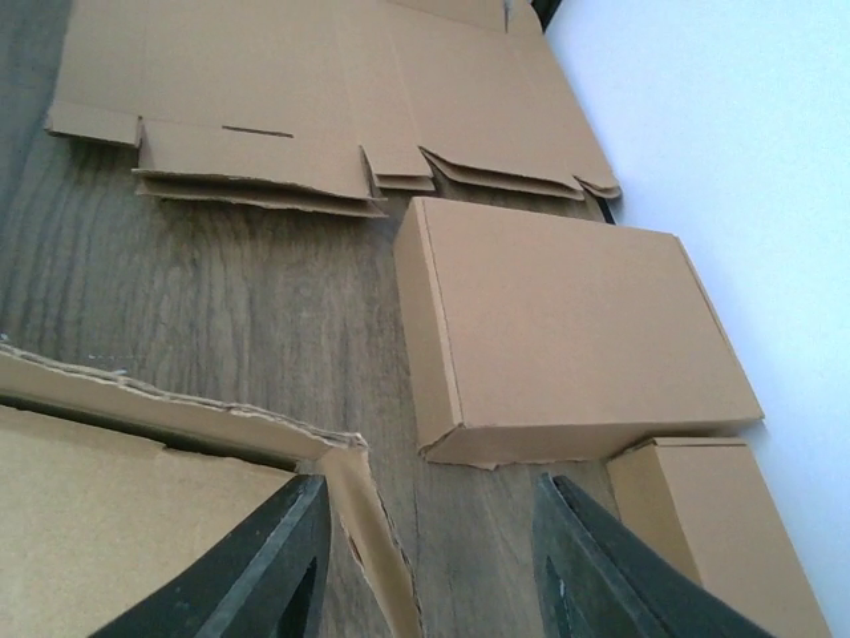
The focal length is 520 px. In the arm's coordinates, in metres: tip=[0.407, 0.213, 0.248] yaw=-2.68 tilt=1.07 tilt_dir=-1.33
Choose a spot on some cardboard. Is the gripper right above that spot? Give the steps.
Cardboard: at (565, 338)
Where the gripper would land: (266, 605)
Offset right in the image ≈ 0.170 m
Offset up in the image ≈ 0.168 m
Image right, in the arm's axes = (cos(yaw), sin(yaw)) = (cos(-2.68), sin(-2.68)) = (-0.895, -0.445)
Image up, in the arm's axes = (-sin(yaw), cos(yaw)) = (0.445, -0.895)
Move = offset right × image right + offset up × image up = 0.170 × (-0.895, -0.445) + 0.168 × (0.445, -0.895) = (-0.077, -0.226) m
New position = tip + move = (0.407, 0.213) + (-0.077, -0.226) = (0.330, -0.013) m
Distance to move = √((-0.077)² + (-0.226)²) = 0.239 m
Lined up (within 0.02 m)? 0.239 ≥ 0.02, so no
